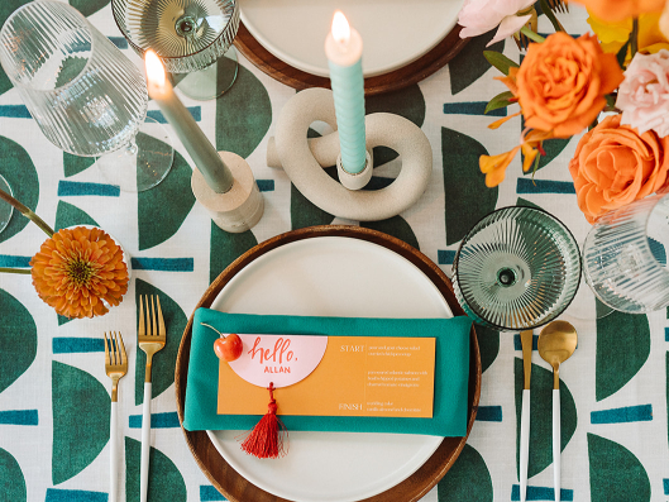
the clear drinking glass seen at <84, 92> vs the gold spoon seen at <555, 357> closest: clear drinking glass
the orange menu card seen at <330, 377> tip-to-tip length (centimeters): 21.1
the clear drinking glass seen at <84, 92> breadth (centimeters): 10.2
